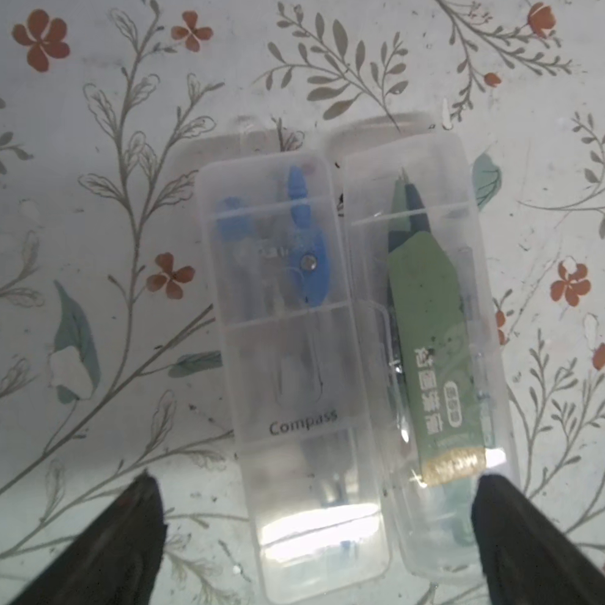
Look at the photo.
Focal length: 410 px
1. which way to nudge the arm for the translucent compass set case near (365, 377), left or right
Right
2. How far does the camera sit from the translucent compass set case (centimetres)?
12.5 centimetres
